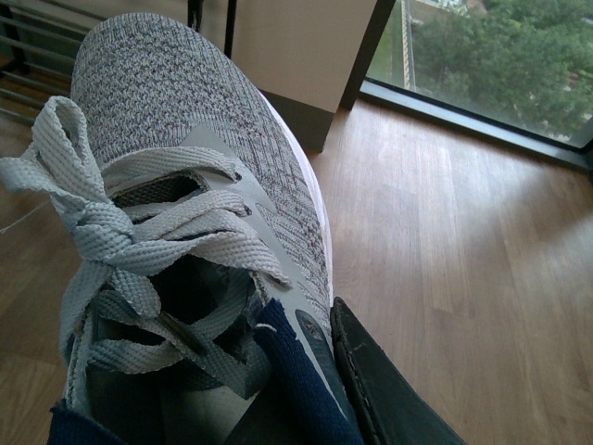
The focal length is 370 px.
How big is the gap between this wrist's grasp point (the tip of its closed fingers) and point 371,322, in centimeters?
62.7

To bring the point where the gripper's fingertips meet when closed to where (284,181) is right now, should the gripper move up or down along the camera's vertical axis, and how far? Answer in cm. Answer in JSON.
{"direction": "up", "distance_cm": 3.8}

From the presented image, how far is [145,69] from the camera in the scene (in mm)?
134

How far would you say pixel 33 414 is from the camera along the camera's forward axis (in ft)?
1.684

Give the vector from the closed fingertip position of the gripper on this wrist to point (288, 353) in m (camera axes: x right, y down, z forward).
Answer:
(-0.009, 0.000, -0.035)

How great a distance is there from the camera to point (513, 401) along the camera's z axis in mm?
663

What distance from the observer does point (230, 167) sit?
0.109m

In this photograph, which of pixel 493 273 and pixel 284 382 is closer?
pixel 284 382

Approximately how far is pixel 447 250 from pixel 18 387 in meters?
0.844

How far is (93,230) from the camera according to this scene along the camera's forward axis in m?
0.073

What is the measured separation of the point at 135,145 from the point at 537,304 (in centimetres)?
95.7

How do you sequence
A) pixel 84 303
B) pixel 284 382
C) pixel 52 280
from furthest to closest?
pixel 52 280
pixel 84 303
pixel 284 382

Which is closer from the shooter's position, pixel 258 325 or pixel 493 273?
pixel 258 325

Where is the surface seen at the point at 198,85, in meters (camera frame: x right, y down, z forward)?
(-0.036, -0.052, 0.135)

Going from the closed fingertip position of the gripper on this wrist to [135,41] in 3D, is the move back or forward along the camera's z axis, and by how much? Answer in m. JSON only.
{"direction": "forward", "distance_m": 0.043}

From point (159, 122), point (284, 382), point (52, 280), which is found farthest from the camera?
point (52, 280)

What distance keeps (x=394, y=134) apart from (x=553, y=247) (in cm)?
53.9

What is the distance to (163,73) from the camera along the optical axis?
0.134 m

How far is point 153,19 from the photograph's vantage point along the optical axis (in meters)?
0.152

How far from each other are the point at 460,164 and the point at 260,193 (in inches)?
45.15

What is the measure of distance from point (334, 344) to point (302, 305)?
1.1cm

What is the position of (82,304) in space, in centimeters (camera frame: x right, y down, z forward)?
(-4.9, 1.8, 8.4)

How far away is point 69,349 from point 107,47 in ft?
0.382

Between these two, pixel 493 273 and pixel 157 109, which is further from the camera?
pixel 493 273

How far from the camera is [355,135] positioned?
106.8 centimetres

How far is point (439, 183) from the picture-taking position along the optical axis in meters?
1.029

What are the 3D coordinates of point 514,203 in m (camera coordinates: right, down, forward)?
(0.636, -0.068, 1.070)
